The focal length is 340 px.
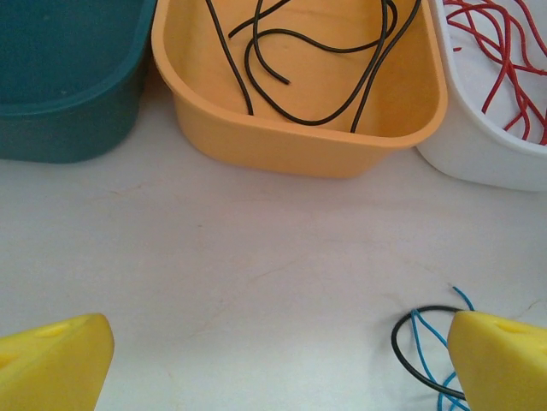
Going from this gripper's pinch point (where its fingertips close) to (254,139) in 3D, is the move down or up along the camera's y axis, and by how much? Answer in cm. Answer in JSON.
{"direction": "up", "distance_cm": 6.8}

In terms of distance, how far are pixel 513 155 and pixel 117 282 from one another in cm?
23.8

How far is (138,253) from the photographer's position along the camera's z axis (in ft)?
0.597

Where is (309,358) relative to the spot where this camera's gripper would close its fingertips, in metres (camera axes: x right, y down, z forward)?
(0.018, 0.048, 0.088)

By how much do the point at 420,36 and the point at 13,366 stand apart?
0.846 ft

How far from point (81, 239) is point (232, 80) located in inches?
5.56

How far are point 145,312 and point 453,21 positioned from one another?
36.1 cm

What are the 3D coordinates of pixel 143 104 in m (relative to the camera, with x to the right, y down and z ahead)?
(-0.085, -0.065, 0.216)

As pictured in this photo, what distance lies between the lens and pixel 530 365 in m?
0.065

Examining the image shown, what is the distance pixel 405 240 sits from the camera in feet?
0.734

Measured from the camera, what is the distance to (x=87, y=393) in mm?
84

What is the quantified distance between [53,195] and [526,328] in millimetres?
211

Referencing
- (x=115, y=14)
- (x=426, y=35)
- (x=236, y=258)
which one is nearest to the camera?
(x=236, y=258)

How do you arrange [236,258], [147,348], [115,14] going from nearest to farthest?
[147,348] < [236,258] < [115,14]

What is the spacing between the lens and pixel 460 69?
0.301 meters

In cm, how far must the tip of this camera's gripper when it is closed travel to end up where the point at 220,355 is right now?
9.4

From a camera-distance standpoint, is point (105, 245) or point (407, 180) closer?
point (105, 245)

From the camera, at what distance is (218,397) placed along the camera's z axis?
6.49 inches

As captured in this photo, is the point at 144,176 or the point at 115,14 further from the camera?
the point at 115,14

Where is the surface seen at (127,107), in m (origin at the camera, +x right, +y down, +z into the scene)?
(-0.073, -0.049, 0.167)

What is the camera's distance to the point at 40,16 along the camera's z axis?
0.222 metres

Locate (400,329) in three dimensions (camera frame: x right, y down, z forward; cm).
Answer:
(7.5, 7.4, 19.9)

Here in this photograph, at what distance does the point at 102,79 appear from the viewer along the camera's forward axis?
214 millimetres

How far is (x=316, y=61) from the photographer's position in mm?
263

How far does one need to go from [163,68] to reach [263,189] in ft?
0.300

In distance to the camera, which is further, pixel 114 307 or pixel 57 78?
pixel 57 78

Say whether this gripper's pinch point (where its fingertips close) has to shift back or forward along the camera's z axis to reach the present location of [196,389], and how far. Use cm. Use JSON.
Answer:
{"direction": "forward", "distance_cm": 7.1}
